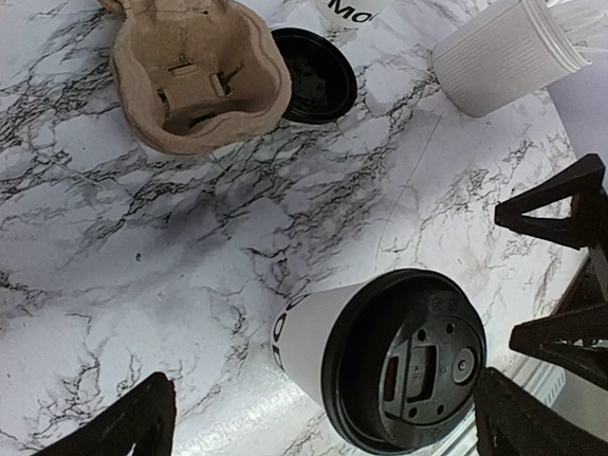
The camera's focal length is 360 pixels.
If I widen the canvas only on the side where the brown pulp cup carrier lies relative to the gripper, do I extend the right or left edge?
left
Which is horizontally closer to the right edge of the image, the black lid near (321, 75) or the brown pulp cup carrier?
the black lid
